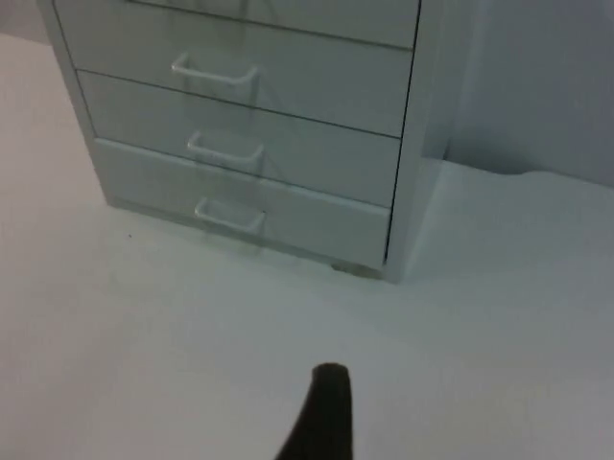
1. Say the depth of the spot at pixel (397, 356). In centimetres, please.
53.1 centimetres
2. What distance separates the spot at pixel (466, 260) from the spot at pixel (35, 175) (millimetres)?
516 millimetres
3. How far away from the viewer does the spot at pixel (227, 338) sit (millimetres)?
546 millimetres
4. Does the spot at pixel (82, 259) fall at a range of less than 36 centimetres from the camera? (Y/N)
N
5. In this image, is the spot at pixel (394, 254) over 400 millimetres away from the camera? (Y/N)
Y
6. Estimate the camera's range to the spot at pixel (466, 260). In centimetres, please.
61.6 centimetres
